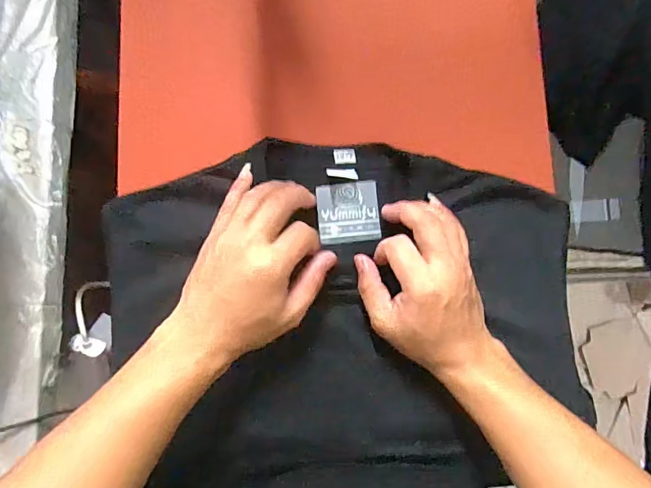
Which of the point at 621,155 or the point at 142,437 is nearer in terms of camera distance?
the point at 142,437

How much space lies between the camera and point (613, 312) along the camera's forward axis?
1175 mm

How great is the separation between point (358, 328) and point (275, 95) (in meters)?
0.232

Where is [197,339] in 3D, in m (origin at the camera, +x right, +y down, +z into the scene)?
(-0.091, 0.068, 0.328)

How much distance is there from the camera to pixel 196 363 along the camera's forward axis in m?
0.323

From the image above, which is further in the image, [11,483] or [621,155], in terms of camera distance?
[621,155]

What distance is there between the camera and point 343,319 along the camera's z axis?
402 millimetres

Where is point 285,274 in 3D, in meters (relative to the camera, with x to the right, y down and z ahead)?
(-0.029, 0.023, 0.337)

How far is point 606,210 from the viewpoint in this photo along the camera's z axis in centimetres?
51.5

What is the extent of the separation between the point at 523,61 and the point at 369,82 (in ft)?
0.484

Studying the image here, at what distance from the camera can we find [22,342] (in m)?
0.504

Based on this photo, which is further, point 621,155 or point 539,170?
point 621,155

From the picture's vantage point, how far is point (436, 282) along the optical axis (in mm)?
335

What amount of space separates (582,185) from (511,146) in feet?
0.483

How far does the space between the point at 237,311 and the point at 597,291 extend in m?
1.211

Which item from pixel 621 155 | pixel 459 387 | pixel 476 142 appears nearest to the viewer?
pixel 459 387

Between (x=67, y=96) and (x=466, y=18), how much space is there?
47.6 cm

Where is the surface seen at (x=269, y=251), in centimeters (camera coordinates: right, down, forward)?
(-4.0, 0.5, 33.3)

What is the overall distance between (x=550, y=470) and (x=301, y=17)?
17.00 inches

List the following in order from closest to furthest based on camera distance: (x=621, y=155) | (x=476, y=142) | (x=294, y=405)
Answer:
(x=294, y=405) < (x=476, y=142) < (x=621, y=155)

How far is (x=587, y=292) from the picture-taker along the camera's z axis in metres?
1.240

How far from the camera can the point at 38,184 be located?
532 mm

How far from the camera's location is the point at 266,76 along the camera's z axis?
1.410 feet
